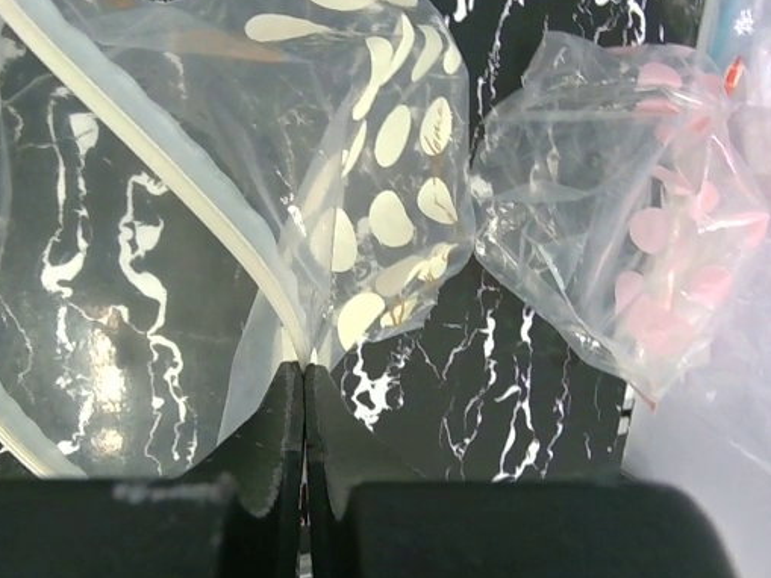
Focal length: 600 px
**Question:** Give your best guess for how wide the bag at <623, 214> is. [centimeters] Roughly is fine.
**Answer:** 19

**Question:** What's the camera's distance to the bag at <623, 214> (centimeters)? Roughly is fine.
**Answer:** 32

